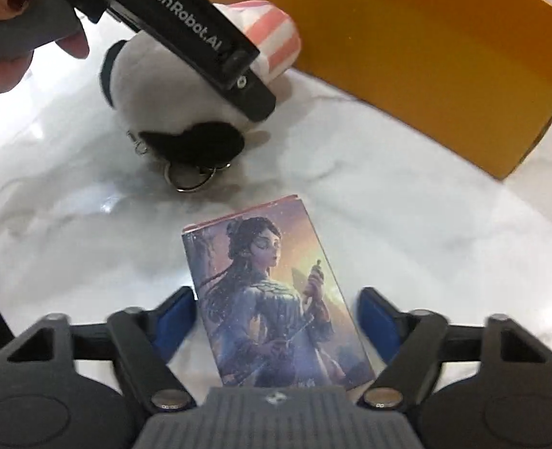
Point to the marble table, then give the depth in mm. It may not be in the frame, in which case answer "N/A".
(429,221), 191 millimetres
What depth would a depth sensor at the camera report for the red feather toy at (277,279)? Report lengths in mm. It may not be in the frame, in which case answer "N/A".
N/A
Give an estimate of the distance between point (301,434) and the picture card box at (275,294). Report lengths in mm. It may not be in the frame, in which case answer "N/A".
73 millimetres
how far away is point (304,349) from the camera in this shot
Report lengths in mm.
113 millimetres
